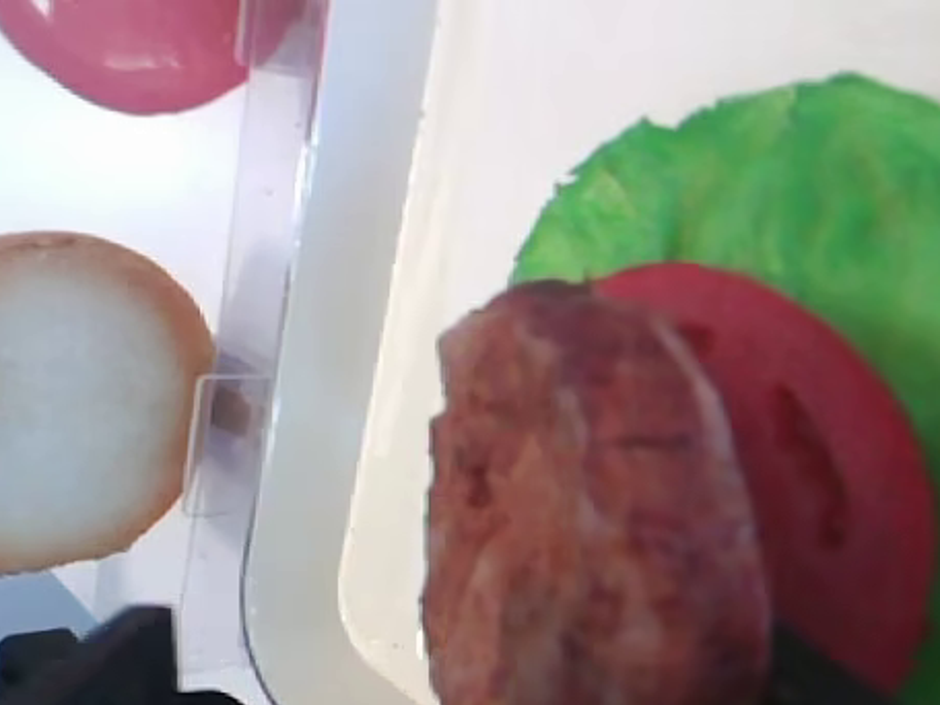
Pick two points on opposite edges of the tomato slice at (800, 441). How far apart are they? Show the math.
Real size ≈ 6.1 cm
Edge pixels: (707, 268), (915, 652)
Size in the image = √((915 − 707)² + (652 − 268)²) = 437 px
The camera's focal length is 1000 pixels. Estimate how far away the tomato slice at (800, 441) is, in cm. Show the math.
Depth = focal length × real size ÷ size in the image = 1000 × 6.1 ÷ 437 = 14.0 cm
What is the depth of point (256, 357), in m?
0.260
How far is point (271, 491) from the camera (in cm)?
25.8
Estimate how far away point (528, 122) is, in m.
0.213
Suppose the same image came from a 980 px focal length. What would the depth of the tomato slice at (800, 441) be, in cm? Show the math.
Depth = focal length × real size ÷ size in the image = 980 × 6.1 ÷ 437 = 13.7 cm
